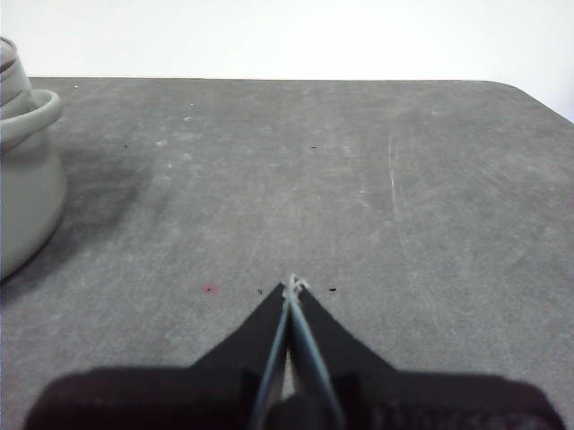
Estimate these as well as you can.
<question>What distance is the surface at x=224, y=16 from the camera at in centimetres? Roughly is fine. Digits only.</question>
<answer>66</answer>
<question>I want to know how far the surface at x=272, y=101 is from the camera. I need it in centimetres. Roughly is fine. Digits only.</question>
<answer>62</answer>
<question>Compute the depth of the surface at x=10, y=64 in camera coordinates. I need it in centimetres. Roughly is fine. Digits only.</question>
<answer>27</answer>
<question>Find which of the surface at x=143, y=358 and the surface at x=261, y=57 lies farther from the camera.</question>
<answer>surface at x=261, y=57</answer>
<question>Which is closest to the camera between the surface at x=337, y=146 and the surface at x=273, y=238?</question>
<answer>surface at x=273, y=238</answer>
